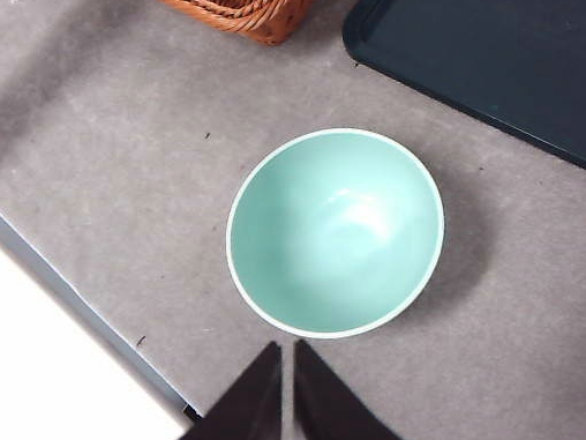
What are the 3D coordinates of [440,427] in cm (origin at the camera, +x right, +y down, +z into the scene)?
(7.9, 11.2, 28.1)

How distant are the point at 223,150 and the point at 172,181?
45mm

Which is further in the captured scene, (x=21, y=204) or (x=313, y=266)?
(x=21, y=204)

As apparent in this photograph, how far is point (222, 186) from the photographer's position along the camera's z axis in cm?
37.8

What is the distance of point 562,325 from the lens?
11.03 inches

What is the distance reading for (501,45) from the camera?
0.344 m

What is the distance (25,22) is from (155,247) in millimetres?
298

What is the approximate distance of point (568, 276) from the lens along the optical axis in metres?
0.288

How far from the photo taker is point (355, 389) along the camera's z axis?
0.991 ft

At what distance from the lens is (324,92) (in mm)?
378

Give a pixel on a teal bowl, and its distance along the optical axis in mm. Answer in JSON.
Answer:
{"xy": [337, 232], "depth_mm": 337}

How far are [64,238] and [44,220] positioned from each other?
0.094 ft

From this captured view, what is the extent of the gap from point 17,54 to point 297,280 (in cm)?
37.1

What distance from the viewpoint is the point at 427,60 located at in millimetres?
358

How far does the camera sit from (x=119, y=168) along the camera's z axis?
413 mm

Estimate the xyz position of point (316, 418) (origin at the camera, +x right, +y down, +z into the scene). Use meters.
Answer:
(0.004, 0.033, 0.085)

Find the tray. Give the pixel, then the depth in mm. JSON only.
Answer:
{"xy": [518, 49], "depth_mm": 339}

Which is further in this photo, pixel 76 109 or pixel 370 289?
pixel 76 109

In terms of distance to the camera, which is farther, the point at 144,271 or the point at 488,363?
the point at 144,271
